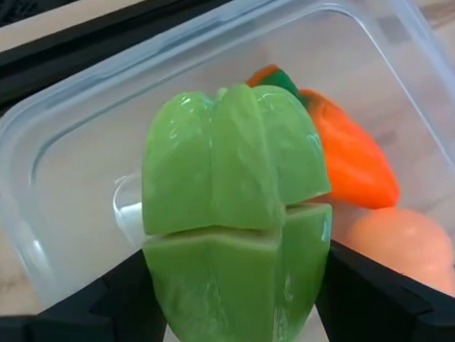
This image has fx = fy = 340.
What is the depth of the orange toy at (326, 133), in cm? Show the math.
Real size ≈ 8.0 cm
Endpoints: (278, 67), (381, 208)
Size in pixels = √((381 − 278)² + (208 − 67)²) = 175 px
Distance = focal length × real size / size in pixels = 340 × 8.0 / 175 = 15.5 cm
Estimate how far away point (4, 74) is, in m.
0.159
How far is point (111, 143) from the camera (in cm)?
17.6
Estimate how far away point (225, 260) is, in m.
0.077
